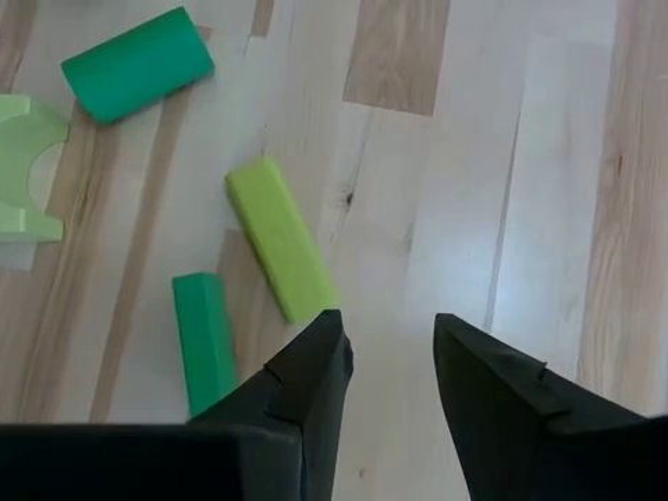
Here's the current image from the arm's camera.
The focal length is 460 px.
Would a sideways shift to the camera's right take the gripper away from or toward the lime bar at pixel (281, 237)? Answer in JSON. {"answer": "away from"}
If the image centre were the origin and the x-axis pointed left, would the green bar at pixel (203, 341)'s x value be positive or negative? Answer in JSON. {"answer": "positive"}
Would the green bar at pixel (203, 341) survive a crop that discards the left half of the image? Answer in JSON. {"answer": "no"}
